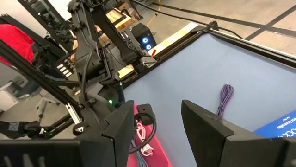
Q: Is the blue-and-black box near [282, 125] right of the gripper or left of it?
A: right
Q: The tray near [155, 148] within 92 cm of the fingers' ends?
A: yes
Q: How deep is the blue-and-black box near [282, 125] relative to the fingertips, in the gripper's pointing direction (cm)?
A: roughly 14.3 cm
